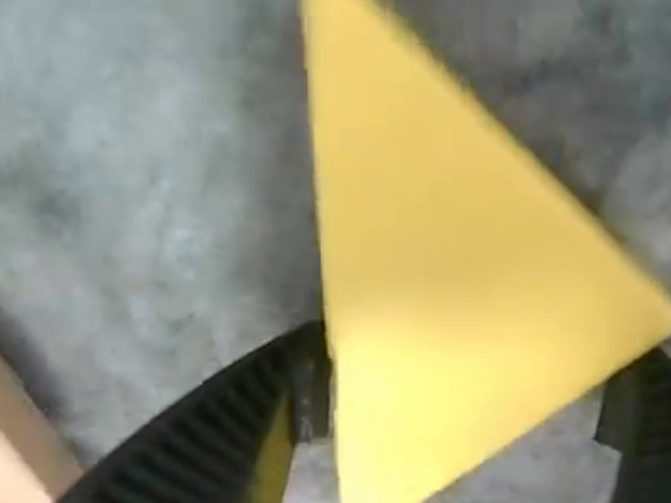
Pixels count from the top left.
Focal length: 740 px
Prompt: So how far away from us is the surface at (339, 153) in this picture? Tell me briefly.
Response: I'd estimate 10 cm.

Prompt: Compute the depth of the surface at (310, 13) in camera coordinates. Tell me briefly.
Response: Maybe 9 cm.

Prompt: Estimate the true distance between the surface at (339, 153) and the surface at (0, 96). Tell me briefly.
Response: It's about 5 cm.

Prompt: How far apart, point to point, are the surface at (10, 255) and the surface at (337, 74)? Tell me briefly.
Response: They're about 6 cm apart.

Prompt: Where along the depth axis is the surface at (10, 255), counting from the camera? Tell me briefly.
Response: Roughly 11 cm from the viewpoint.

